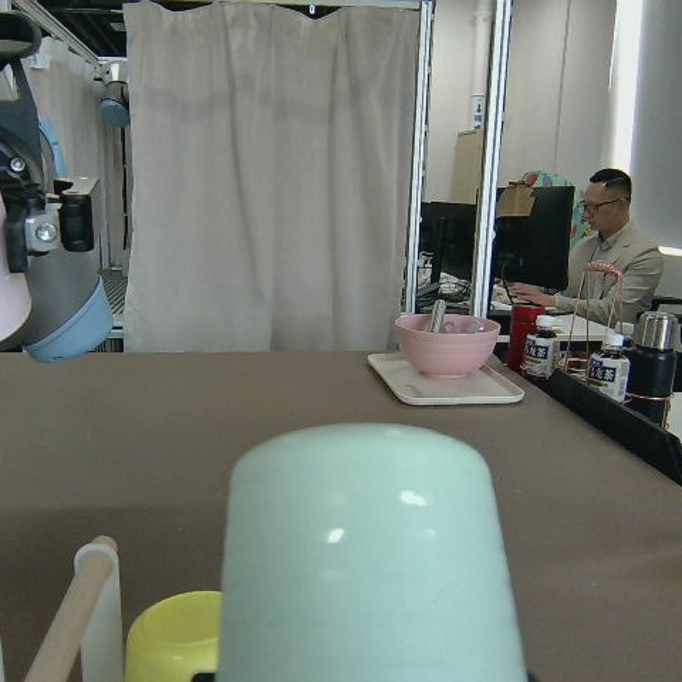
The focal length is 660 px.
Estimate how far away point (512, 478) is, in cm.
80.7
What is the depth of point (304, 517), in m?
0.114
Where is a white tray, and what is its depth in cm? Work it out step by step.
Pixel: (485, 387)
Edges: (380, 376), (524, 394)
Size in the image = √((524 - 380)² + (394 - 376)²) = 145 px
Actual size ≈ 25.1 cm
Depth = focal length · actual size / size in the image = 660 · 25.1 / 145 = 114.2 cm
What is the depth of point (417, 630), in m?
0.099
